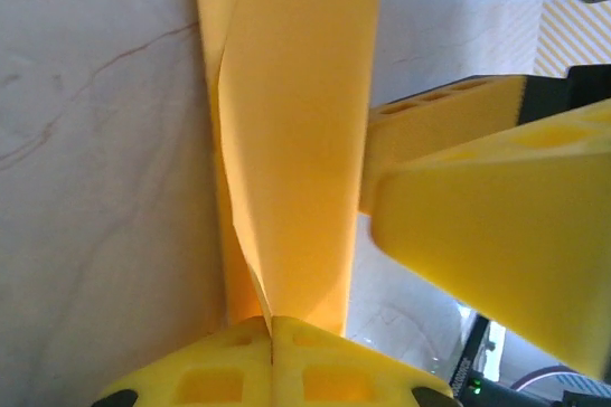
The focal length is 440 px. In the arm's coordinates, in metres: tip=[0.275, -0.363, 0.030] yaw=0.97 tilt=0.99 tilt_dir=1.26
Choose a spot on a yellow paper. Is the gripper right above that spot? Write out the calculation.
Yellow paper: at (294, 71)
Spot straight below the gripper: (231, 326)
Offset right in the image ≈ 0.011 m
Offset up in the image ≈ 0.056 m
Image right, in the arm's axes = (cos(yaw), sin(yaw)) = (cos(0.97), sin(0.97)) = (0.565, 0.825)
Image up, in the arm's axes = (-sin(yaw), cos(yaw)) = (-0.825, 0.565)
Move = offset right × image right + offset up × image up = 0.011 × (0.565, 0.825) + 0.056 × (-0.825, 0.565) = (-0.040, 0.041) m
New position = tip + move = (0.275, -0.363) + (-0.040, 0.041) = (0.235, -0.322) m
Distance to move = √((-0.040)² + 0.041²) = 0.057 m
Lined up (within 0.02 m)? 0.057 ≥ 0.02, so no
